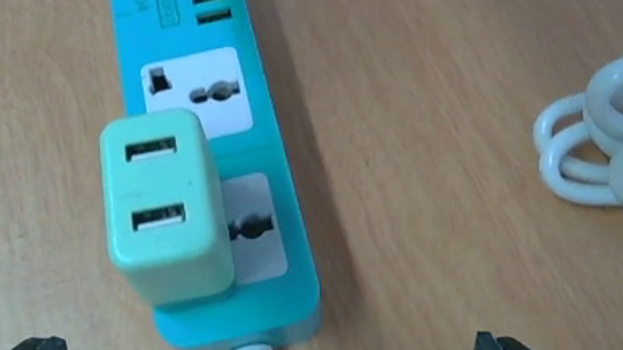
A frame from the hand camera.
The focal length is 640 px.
Looking at the image, the power strip is positioned relative to the green USB charger in this vertical direction: up.
Pushing the green USB charger to the power strip moves it, in depth from the camera, farther
To be horizontally centred in the photo, the green USB charger would need to move right.
